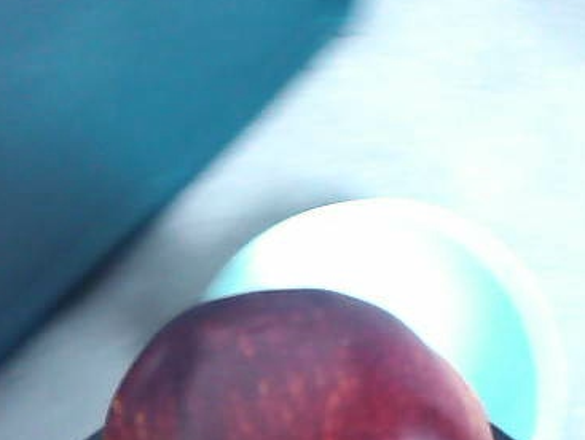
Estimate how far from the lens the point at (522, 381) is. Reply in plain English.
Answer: The point at (522, 381) sits 26.0 cm from the camera.
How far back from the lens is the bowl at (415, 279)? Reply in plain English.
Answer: The bowl at (415, 279) is at a depth of 30.7 cm.
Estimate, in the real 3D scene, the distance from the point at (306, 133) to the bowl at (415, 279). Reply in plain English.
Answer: The distance of the point at (306, 133) from the bowl at (415, 279) is about 8.2 cm.
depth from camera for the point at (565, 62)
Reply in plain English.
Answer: The estimated depth of the point at (565, 62) from the camera is 35.9 cm.
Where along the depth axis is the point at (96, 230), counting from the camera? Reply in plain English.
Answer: From the viewpoint of this photo, the point at (96, 230) is 29.6 cm away.
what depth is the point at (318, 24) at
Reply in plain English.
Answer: In camera coordinates, the point at (318, 24) has a depth of 34.6 cm.
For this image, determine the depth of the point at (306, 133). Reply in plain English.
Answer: Relative to the camera, the point at (306, 133) sits at a depth of 32.8 cm.
